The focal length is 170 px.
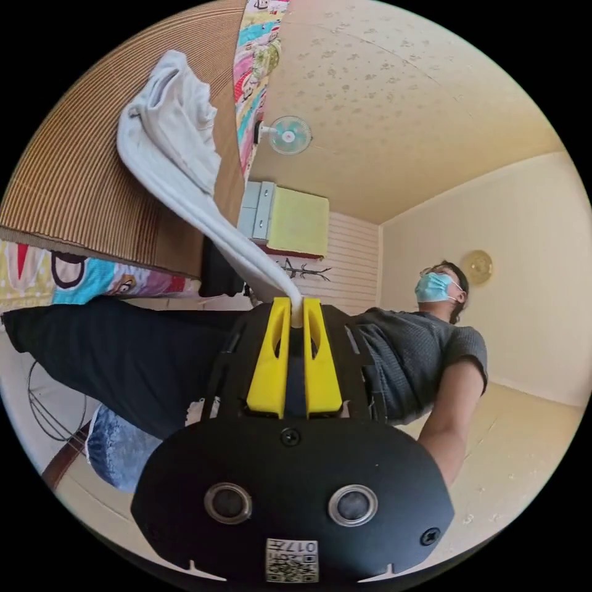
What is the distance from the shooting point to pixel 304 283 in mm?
2933

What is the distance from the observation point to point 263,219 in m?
2.19

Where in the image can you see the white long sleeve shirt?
[179,153]

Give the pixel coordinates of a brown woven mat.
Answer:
(74, 185)

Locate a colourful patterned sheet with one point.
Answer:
[256,67]

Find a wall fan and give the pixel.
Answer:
(288, 135)

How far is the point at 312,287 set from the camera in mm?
2985
